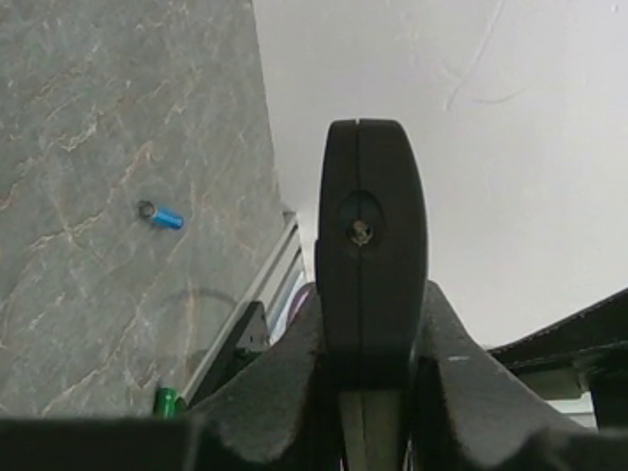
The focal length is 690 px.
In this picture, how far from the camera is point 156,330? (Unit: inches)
Estimated at 16.8 in.

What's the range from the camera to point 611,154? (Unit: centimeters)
Roughly 72.4 cm.

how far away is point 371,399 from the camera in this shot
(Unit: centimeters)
9.2 cm.

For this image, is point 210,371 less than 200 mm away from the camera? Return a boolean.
False

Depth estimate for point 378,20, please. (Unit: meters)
Its depth is about 0.706 m.

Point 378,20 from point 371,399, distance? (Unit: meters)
Straight line: 0.664 m.

